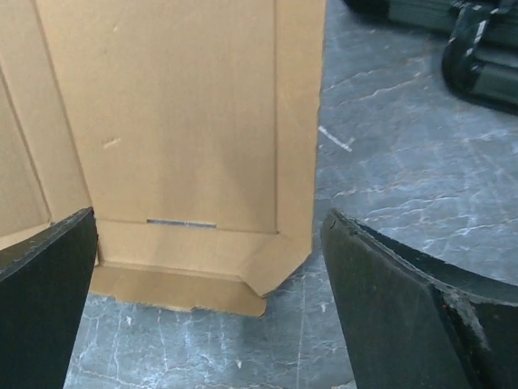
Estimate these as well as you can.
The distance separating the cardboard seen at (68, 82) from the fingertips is 13.6 cm.
